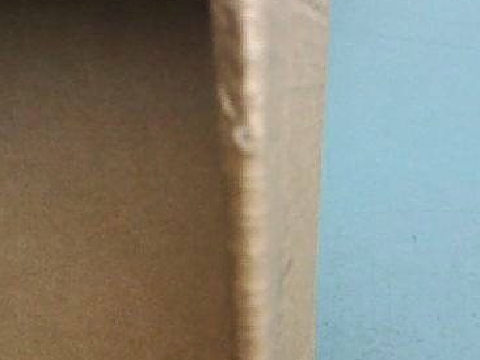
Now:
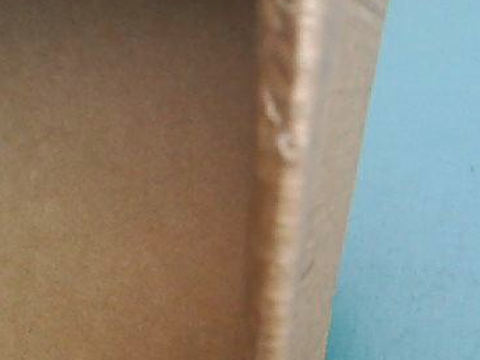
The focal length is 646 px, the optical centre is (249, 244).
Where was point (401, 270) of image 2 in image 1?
[353, 329]
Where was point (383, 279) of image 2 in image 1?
[337, 337]
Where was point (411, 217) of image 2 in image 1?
[362, 281]
